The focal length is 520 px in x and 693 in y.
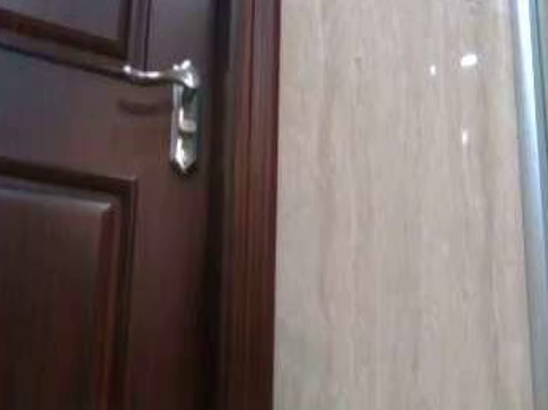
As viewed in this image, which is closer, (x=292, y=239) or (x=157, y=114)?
(x=292, y=239)

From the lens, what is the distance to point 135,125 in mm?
810

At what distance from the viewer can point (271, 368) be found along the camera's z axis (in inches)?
26.82

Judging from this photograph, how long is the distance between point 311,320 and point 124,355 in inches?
10.56

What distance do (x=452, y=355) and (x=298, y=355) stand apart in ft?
0.867

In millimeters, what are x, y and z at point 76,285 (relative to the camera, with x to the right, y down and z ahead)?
(-275, 85, 730)

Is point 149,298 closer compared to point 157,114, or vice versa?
point 149,298

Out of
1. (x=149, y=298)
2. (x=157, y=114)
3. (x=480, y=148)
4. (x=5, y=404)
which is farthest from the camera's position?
(x=480, y=148)

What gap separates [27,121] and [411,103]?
1.965ft

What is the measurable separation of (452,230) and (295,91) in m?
0.314

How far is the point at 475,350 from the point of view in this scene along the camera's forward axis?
817mm

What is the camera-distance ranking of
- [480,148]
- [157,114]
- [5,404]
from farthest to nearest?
[480,148], [157,114], [5,404]

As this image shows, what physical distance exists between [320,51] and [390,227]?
0.783ft

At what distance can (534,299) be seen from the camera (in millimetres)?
870

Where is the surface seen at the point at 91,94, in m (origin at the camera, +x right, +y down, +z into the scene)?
(-0.271, -0.124, 0.797)

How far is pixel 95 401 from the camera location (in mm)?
706

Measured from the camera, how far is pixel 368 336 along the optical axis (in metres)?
0.757

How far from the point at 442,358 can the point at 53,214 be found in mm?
603

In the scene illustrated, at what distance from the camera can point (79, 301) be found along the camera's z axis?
72.7 centimetres

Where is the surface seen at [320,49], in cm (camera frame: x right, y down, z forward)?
(7.8, -18.6, 84.6)

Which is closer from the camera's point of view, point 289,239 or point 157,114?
point 289,239

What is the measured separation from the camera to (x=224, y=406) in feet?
2.180

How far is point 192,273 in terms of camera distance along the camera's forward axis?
2.577 ft
